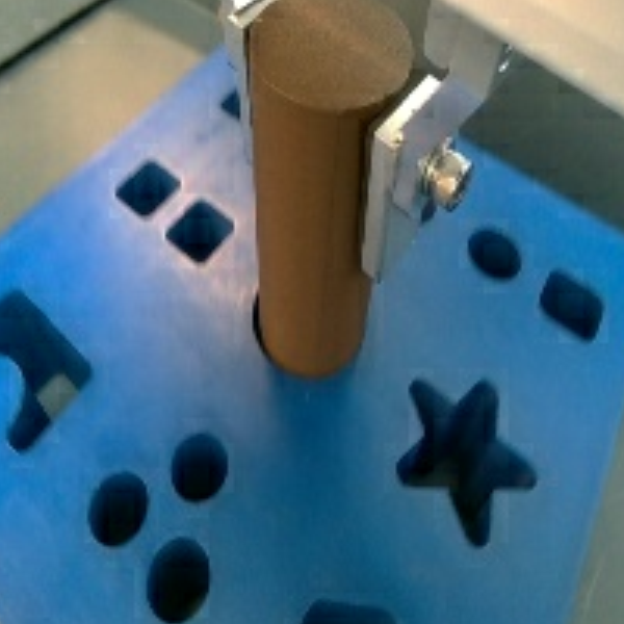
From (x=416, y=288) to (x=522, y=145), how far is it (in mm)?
141

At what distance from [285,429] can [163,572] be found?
0.051 m

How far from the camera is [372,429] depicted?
167 millimetres

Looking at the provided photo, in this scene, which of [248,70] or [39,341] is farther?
[39,341]

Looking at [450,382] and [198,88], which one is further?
[198,88]

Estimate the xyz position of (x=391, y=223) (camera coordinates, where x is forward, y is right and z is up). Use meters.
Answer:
(0.120, 0.019, 0.016)

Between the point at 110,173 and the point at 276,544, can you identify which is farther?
the point at 110,173

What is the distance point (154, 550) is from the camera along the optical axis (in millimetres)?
146

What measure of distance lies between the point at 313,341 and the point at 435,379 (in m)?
0.051

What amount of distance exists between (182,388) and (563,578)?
5.09 inches

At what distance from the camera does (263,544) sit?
14.8 centimetres

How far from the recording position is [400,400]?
173 mm

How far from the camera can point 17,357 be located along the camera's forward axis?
20.1 centimetres

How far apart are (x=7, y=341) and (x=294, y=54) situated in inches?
6.16

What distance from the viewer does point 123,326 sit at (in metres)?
0.181

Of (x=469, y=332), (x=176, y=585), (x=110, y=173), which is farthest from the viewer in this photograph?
(x=110, y=173)

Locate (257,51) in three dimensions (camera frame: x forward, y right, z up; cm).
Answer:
(11.1, -1.3, 4.5)

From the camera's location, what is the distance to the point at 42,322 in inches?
7.47

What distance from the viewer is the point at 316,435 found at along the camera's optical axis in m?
0.165

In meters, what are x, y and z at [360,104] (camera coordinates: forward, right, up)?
(0.104, 0.010, 0.034)

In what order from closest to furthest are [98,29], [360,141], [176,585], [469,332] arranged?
[360,141] → [176,585] → [469,332] → [98,29]

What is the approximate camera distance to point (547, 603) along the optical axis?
145 millimetres

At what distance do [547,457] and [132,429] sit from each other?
0.459 ft
